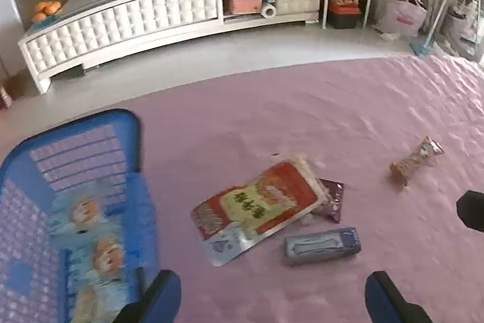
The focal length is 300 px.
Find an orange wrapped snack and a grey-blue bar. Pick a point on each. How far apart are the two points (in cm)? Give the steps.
Orange wrapped snack: pixel (415, 159), depth ≈ 35.4 cm
Grey-blue bar: pixel (323, 247), depth ≈ 29.2 cm
Gap across the image ≈ 16.7 cm
Depth gap = 35.4 − 29.2 = 6.2 cm
Total distance = √(gap across the image² + depth gap²) = √(16.7² + 6.2²) = 17.8 cm
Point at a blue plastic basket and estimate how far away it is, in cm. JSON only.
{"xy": [24, 169], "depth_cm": 24.3}
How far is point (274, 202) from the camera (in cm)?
31.6
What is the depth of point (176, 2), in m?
1.214
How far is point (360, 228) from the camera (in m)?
0.323
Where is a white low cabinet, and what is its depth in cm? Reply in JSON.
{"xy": [170, 8], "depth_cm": 122.4}
